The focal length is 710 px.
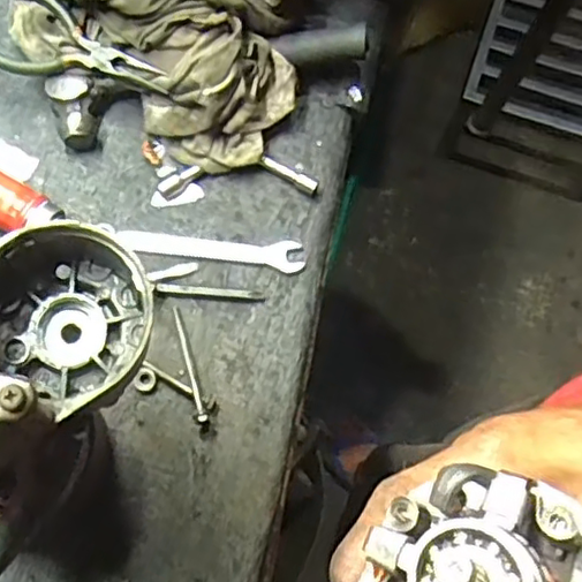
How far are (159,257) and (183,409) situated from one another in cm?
11.2

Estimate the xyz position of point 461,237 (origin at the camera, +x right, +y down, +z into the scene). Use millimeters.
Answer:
(357, -115, 1562)

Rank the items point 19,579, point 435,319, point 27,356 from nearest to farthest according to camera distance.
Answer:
point 27,356 → point 19,579 → point 435,319

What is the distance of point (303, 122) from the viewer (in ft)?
1.860

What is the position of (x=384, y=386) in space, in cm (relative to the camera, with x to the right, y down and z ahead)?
(17.1, 17.7, 138.1)

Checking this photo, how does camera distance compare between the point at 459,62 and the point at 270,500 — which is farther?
the point at 459,62

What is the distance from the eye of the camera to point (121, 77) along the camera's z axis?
0.510m

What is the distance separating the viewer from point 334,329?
1410 millimetres

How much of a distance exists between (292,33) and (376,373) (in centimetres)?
93.7

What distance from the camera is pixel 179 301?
1.695ft

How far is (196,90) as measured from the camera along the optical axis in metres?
0.496

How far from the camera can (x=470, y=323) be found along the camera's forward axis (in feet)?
4.866

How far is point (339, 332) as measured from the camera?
1.409 meters

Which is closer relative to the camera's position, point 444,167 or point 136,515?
point 136,515

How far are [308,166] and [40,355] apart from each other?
0.965ft

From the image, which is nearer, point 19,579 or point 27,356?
point 27,356

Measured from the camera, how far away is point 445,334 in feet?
4.782

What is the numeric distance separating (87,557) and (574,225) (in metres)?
1.361

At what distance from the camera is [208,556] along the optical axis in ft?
1.557

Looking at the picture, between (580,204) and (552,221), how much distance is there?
6.7cm

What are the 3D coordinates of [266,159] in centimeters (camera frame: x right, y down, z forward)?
(-1.9, -10.1, 54.3)

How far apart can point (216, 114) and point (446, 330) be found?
1.046 m

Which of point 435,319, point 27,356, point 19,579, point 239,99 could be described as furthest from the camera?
point 435,319
